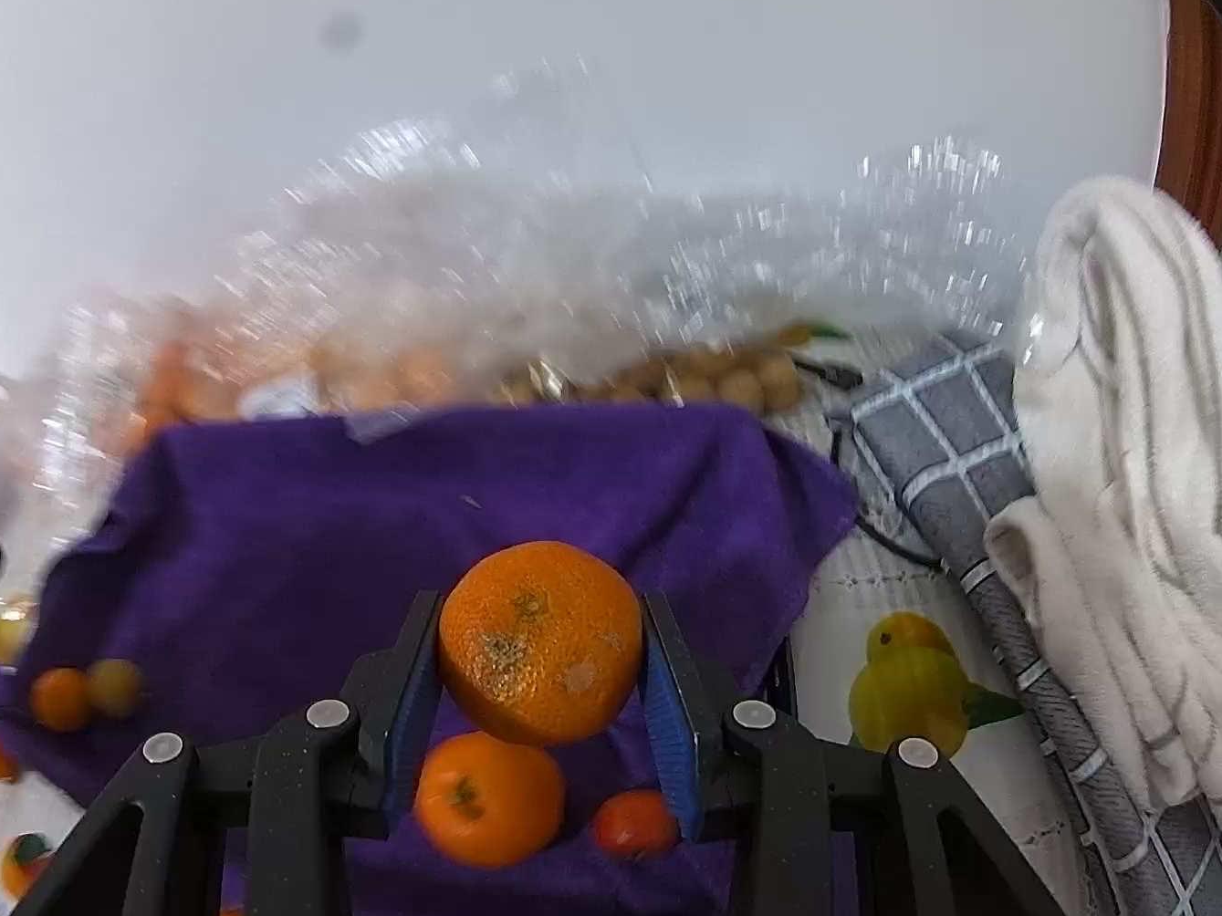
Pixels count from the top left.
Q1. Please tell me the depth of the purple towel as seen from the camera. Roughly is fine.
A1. 250 millimeters

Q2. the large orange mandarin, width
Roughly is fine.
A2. 38 millimeters

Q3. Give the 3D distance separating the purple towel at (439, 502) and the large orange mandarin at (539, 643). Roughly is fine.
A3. 163 millimeters

